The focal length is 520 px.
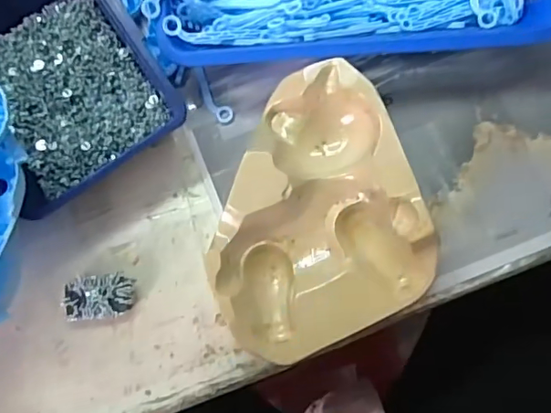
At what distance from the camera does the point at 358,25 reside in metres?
0.403

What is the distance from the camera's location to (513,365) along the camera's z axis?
529 mm

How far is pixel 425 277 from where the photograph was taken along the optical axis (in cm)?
36.1

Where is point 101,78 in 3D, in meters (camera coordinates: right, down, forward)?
(-0.138, -0.102, 0.415)

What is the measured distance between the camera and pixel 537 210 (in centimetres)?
39.4

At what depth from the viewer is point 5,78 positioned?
40.5 centimetres

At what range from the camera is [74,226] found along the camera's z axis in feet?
1.403

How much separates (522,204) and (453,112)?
0.087m

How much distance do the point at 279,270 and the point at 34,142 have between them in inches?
8.59

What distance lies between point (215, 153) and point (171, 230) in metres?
0.072

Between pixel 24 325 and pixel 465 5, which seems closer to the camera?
pixel 465 5

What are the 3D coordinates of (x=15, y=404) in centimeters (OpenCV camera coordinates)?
(-20.9, 15.8, 41.9)

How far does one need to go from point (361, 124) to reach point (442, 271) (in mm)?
127

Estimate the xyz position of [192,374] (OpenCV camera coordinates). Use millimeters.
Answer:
(-64, 129, 402)

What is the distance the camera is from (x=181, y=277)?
414 mm

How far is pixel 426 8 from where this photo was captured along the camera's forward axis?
398 millimetres

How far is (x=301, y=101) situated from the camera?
38.9 centimetres

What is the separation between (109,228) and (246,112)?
149 millimetres

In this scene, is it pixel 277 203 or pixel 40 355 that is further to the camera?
pixel 40 355

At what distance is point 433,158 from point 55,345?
33.5 cm
